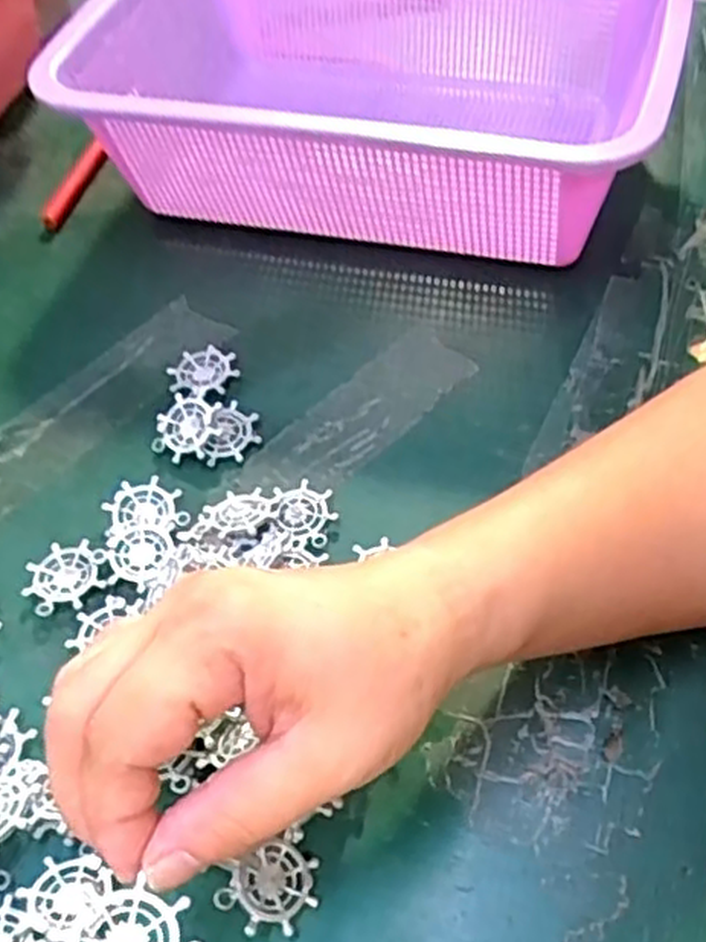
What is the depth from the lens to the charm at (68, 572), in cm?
34.1
